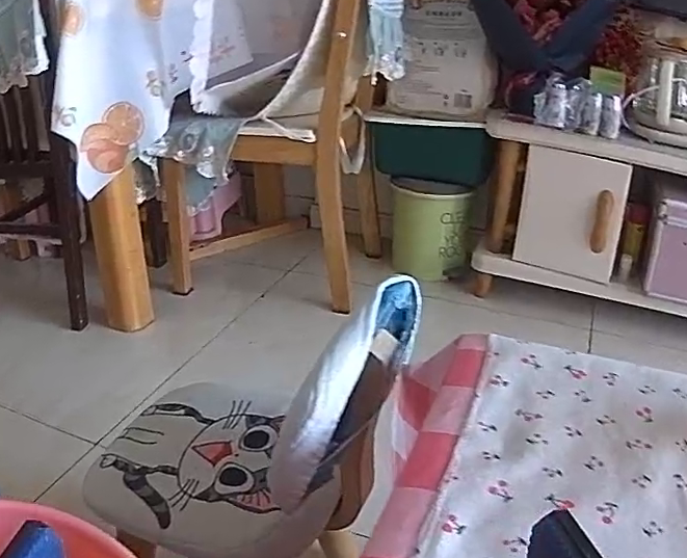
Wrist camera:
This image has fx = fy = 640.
depth offset the spot at pixel <227, 324> relative to the spot at pixel <88, 187> = 0.7ft.
depth offset the spot at pixel <311, 301> relative to the spot at pixel <631, 352> = 0.7ft.
the spot at pixel <318, 130> depth (from camera) = 4.4ft.
the spot at pixel <234, 350> camera range = 4.4ft.
the spot at pixel <638, 327> range from camera = 4.8ft.
straight-line distance the spot at pixel <311, 301> to the spot at pixel <631, 352> = 2.5ft.
